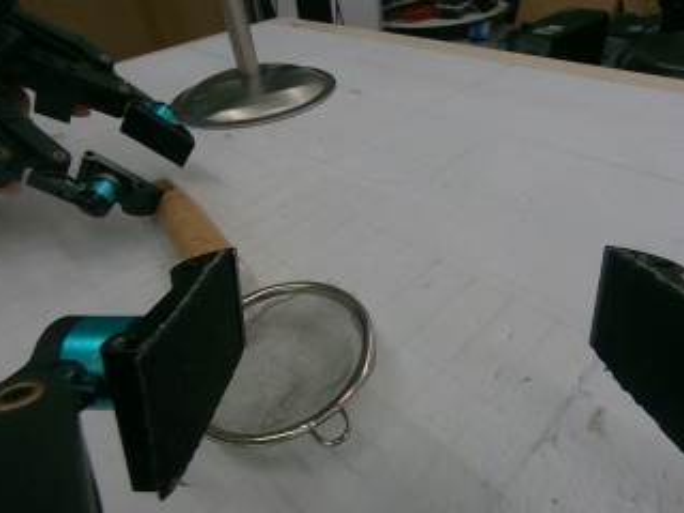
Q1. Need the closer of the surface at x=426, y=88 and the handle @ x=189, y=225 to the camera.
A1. The handle @ x=189, y=225

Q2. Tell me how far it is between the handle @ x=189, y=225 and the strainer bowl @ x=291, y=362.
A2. 89 mm

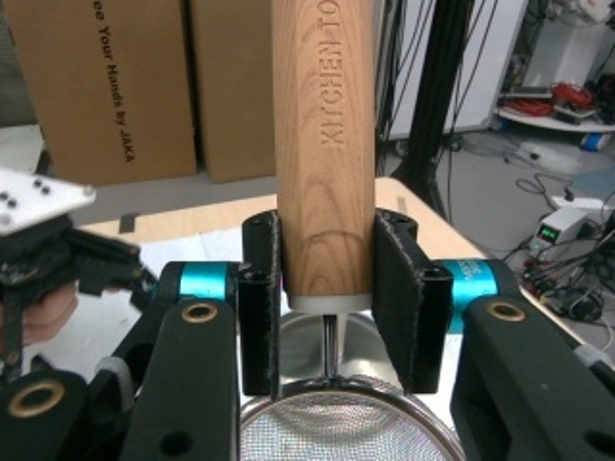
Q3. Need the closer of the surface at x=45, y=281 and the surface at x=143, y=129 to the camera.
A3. The surface at x=45, y=281

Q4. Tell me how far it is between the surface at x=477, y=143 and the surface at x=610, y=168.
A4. 699 mm

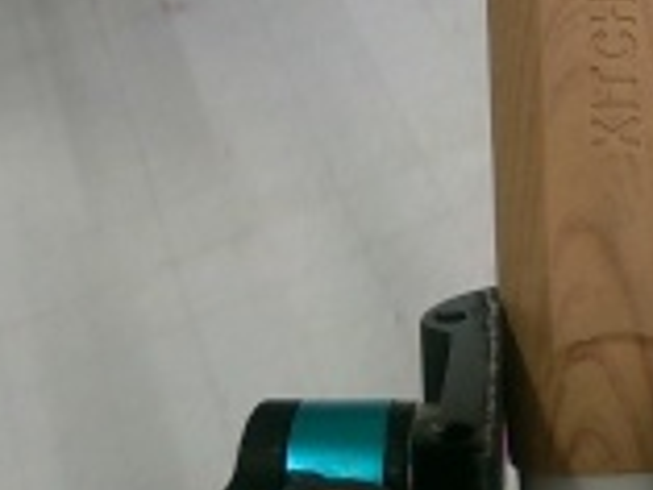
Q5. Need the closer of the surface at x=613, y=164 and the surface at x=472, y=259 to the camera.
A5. The surface at x=613, y=164

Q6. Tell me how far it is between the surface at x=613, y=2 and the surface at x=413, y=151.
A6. 169 mm

